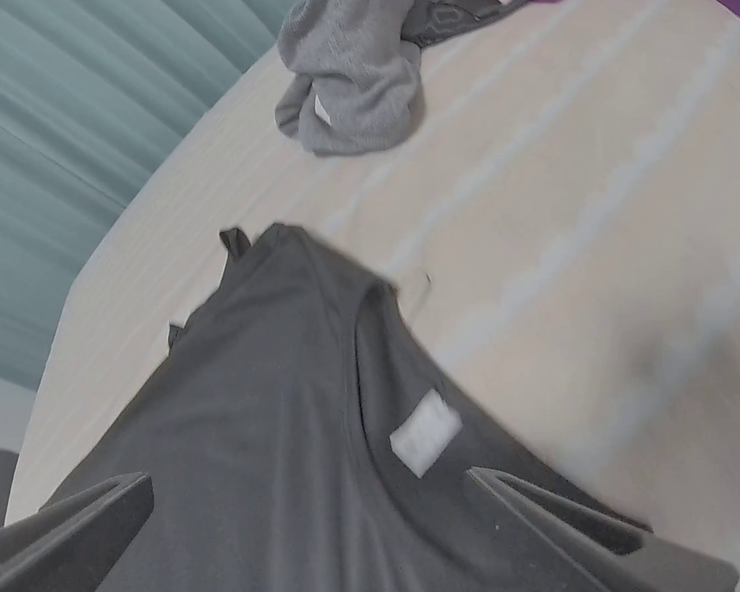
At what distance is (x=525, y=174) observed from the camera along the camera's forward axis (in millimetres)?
201

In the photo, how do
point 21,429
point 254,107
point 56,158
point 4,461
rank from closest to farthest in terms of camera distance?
point 254,107, point 56,158, point 4,461, point 21,429

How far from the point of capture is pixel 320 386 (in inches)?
7.68

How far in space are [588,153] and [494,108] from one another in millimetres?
88

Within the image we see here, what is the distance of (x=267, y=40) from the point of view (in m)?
1.146

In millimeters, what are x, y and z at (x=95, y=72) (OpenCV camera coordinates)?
(-992, -878, 902)

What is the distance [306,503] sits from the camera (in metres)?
0.163

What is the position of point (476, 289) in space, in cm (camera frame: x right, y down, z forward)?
(5.7, -0.4, 18.4)

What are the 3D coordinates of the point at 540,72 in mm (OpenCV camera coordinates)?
(138, -170, 233)

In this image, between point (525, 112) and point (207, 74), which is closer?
point (525, 112)

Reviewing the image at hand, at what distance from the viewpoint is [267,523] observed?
16.8 cm

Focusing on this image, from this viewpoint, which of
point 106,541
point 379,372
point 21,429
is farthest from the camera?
point 21,429

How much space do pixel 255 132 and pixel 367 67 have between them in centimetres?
33.6

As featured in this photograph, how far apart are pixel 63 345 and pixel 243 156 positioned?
769mm

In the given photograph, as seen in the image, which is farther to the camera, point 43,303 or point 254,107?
point 43,303

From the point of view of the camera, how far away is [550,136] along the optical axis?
0.204 metres

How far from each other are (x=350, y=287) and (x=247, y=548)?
168 mm

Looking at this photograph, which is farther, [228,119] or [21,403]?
[21,403]

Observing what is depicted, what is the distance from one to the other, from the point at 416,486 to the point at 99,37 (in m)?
1.593

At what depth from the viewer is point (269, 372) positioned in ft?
0.733

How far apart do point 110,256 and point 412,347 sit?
98.3cm

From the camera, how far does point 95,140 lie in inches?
41.36

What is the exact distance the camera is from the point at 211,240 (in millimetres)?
394
